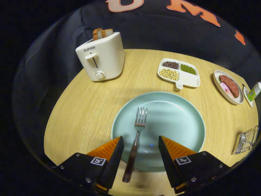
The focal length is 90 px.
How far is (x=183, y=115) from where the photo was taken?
0.635 feet

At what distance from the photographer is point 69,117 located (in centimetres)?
24.9

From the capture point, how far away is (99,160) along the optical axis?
0.209 ft

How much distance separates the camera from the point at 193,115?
17.9 cm

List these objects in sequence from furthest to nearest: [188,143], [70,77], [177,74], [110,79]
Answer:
[70,77]
[110,79]
[177,74]
[188,143]

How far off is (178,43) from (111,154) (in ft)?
2.213

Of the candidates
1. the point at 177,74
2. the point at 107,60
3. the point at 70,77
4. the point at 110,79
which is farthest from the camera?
the point at 70,77

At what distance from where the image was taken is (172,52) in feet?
1.469

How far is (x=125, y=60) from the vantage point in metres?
0.416

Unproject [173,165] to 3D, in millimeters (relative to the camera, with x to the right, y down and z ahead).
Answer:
(39, 76, 55)

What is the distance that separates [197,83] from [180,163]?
1.001 ft

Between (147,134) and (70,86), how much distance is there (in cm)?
40.6

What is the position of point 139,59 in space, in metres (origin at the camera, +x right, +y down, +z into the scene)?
(0.040, -0.223, 0.409)

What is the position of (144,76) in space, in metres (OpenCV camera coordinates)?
(0.052, -0.091, 0.315)

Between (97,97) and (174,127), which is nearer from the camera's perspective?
(174,127)

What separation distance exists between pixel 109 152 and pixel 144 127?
119 mm

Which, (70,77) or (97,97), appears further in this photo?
(70,77)

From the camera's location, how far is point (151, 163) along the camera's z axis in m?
0.136

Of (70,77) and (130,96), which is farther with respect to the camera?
(70,77)

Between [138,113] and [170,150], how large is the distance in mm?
137

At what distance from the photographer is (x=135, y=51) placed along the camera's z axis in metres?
0.491

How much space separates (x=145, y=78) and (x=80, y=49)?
0.249 meters

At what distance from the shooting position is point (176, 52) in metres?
0.480
